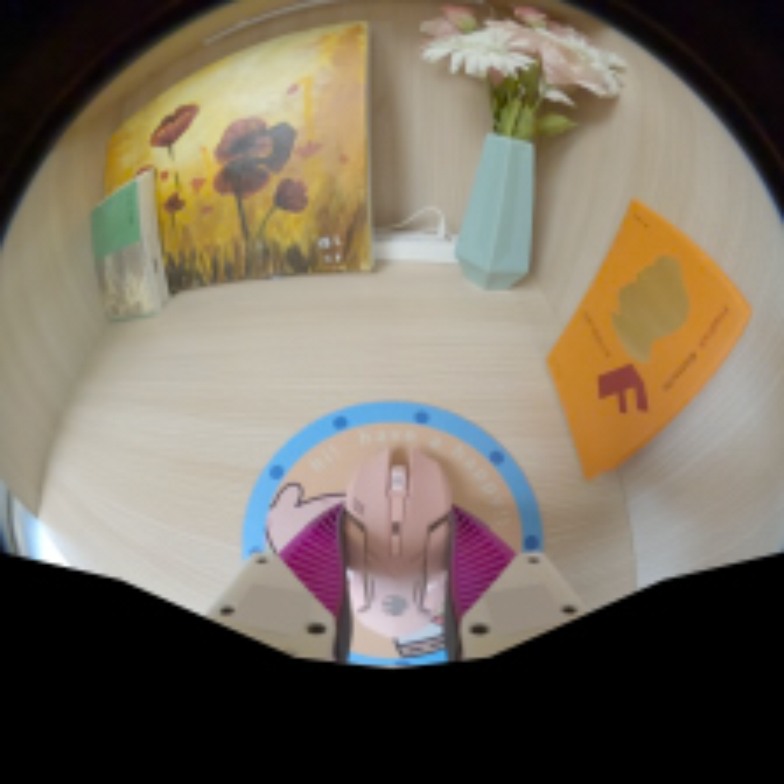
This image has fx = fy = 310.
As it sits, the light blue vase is 189mm tall.
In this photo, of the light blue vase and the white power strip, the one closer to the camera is the light blue vase.
